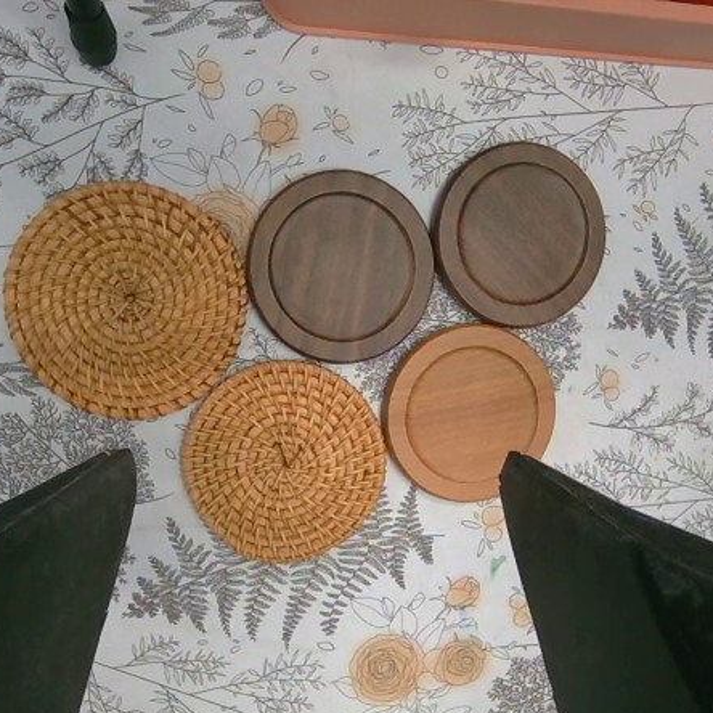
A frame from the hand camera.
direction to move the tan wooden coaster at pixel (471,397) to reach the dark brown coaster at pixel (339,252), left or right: left
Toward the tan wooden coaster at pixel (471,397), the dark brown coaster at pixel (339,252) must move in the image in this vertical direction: down.
